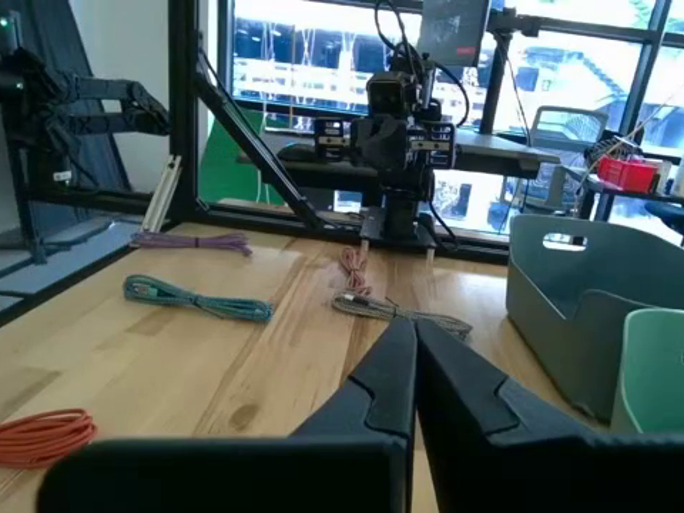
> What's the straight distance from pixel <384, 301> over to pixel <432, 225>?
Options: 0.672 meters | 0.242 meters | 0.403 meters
0.242 meters
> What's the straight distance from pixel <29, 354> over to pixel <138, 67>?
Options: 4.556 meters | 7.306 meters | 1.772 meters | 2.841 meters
2.841 meters
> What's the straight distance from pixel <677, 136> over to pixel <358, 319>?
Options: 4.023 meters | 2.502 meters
4.023 meters
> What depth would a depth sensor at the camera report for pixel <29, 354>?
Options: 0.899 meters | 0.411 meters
0.411 meters
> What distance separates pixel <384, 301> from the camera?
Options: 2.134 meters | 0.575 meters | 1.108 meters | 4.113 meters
0.575 meters
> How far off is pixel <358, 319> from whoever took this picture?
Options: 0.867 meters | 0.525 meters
0.525 meters
